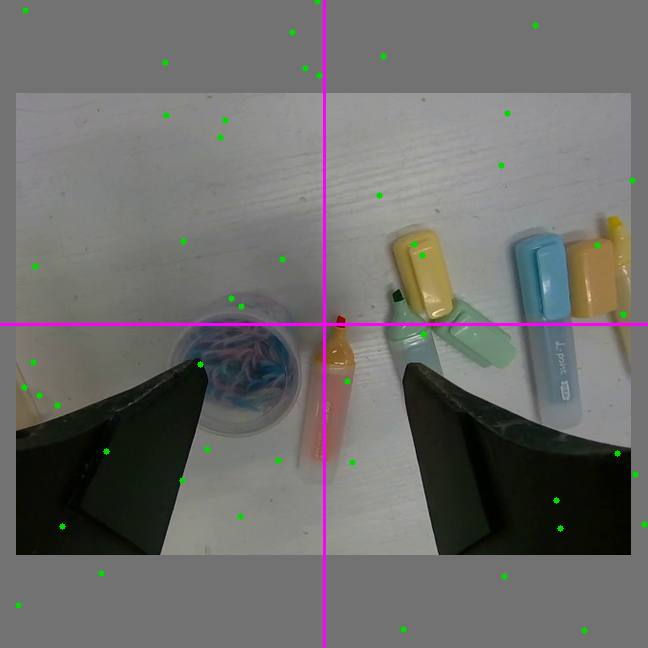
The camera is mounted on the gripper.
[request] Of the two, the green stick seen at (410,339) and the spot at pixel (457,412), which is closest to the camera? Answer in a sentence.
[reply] It looks like the spot at pixel (457,412) is nearer.
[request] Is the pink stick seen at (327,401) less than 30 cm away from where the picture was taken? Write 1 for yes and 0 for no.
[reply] 1
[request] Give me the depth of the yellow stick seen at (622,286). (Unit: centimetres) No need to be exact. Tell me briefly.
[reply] Close to 20 cm.
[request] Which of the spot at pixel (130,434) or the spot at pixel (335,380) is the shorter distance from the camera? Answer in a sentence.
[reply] The spot at pixel (130,434) is closest.
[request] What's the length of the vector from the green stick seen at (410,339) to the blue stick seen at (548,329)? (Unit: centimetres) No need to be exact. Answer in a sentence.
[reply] The distance is about 8 cm.
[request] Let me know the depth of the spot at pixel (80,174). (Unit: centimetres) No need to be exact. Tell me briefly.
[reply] 19 cm, roughly.
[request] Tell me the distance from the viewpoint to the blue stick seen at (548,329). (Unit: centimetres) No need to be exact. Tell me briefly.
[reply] Roughly 21 cm from the viewpoint.
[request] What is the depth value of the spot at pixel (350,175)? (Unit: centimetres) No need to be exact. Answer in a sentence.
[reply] That's 19 cm.
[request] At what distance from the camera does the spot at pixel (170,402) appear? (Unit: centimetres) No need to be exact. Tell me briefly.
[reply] 12 cm, roughly.
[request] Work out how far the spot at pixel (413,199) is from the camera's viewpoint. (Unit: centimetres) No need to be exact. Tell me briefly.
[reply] 20 cm from the camera.
